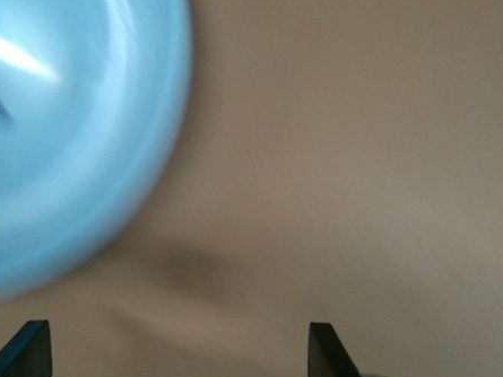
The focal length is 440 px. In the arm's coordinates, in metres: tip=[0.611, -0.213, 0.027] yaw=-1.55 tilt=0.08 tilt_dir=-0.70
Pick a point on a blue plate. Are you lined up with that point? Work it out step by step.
Blue plate: pixel (16, 36)
Going straight down, the gripper lands at: (180, 323)
Error right in the image ≈ -0.063 m
Error up in the image ≈ 0.122 m
Image right, in the arm's axes = (cos(yaw), sin(yaw)) = (cos(-1.55), sin(-1.55)) = (0.021, -1.000)
Image up, in the arm's axes = (-sin(yaw), cos(yaw)) = (1.000, 0.021)
Move = error right * image right + error up * image up = -0.063 * (0.021, -1.000) + 0.122 * (1.000, 0.021) = (0.121, 0.066) m
Target = tip + move = (0.611, -0.213) + (0.121, 0.066) = (0.732, -0.147) m
Distance to move = sqrt(0.121^2 + 0.066^2) = 0.138 m
Lined up (within 0.02 m)? 0.138 >= 0.02, so no
